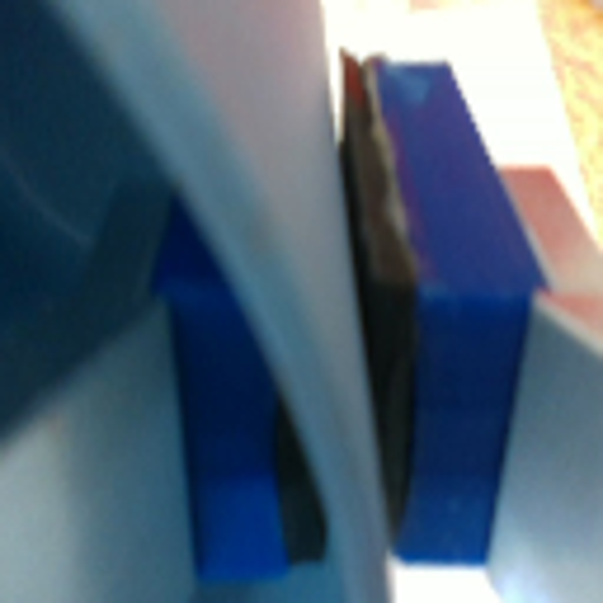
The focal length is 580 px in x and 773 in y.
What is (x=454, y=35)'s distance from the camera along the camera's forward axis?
23.3 cm

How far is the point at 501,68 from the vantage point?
0.240m

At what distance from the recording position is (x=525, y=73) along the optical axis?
0.794ft

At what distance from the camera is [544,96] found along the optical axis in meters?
0.247

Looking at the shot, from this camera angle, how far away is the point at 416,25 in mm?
227

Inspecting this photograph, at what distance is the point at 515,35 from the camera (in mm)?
235

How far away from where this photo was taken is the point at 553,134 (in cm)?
25.4

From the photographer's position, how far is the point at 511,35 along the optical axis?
235mm

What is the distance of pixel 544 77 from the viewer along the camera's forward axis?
0.244m
